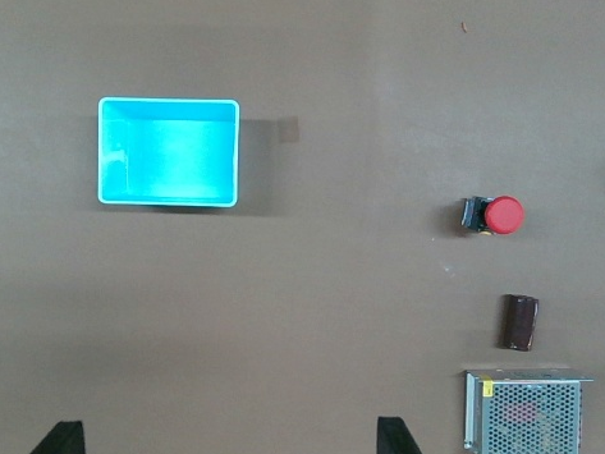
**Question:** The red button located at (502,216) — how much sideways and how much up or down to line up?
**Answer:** 248 millimeters to the right; 60 millimeters up

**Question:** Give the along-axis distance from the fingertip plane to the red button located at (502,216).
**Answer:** 339 millimeters

